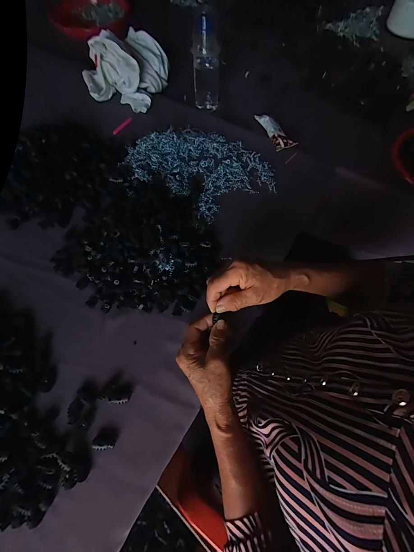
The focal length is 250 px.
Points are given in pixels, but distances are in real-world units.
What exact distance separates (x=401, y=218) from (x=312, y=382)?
525 mm

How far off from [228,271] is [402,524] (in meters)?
0.238

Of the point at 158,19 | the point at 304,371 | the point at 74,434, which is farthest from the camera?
the point at 158,19

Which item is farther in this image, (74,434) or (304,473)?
(74,434)

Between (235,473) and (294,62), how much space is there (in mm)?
1029

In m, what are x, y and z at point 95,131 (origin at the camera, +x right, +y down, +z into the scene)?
(-0.251, -0.326, 0.567)

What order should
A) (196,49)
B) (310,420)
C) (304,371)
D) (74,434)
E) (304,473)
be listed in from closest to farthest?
1. (304,473)
2. (310,420)
3. (304,371)
4. (74,434)
5. (196,49)

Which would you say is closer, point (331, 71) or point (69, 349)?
point (69, 349)

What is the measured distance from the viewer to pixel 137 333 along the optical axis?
0.396 m

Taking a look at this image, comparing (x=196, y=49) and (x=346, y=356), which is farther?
(x=196, y=49)

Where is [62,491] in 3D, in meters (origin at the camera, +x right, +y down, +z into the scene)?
(-0.179, 0.268, 0.313)

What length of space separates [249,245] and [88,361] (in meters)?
0.325

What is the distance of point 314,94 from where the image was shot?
26.31 inches

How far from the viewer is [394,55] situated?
734 mm

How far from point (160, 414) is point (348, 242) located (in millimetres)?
639

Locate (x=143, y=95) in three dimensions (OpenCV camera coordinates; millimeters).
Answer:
(-156, -445, 622)

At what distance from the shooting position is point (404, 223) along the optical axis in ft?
1.897

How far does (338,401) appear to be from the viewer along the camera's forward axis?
8.26 inches

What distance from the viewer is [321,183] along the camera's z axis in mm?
589

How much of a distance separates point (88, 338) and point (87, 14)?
1.167 metres

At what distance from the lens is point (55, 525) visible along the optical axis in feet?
0.987

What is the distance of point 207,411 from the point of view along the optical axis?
29.9 cm

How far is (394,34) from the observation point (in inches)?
32.58
